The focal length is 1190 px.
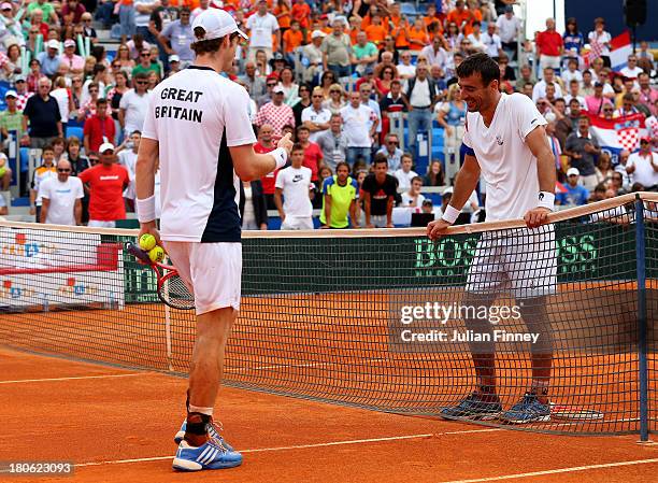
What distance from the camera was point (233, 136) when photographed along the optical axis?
6852 millimetres

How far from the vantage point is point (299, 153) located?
773 inches

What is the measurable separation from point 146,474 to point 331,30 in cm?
2012

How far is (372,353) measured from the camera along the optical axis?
11.4m

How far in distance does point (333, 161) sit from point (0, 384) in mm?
11752

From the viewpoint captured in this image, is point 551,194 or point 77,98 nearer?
point 551,194

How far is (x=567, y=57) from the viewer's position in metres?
28.7

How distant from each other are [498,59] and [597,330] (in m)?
18.7

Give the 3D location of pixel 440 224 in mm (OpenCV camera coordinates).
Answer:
(832, -129, 8930)

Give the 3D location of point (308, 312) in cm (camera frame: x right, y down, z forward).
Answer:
(-24, 80, 1352)

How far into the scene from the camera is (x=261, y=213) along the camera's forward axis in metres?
19.4

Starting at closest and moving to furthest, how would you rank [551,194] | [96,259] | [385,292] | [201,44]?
1. [201,44]
2. [551,194]
3. [385,292]
4. [96,259]

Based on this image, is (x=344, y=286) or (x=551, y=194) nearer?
(x=551, y=194)

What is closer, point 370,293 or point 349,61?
point 370,293

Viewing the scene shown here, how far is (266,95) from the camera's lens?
22672mm

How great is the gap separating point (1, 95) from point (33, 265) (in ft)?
22.3

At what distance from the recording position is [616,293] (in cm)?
884

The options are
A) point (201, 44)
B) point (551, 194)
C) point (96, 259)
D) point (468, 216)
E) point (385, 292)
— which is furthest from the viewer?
point (468, 216)

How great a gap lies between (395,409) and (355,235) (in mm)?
1504

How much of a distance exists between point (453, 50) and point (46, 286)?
14062 millimetres

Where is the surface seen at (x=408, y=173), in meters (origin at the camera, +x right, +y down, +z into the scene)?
(1.44, -1.24, 21.81)

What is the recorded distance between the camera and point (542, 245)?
29.1 ft

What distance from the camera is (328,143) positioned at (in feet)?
71.6
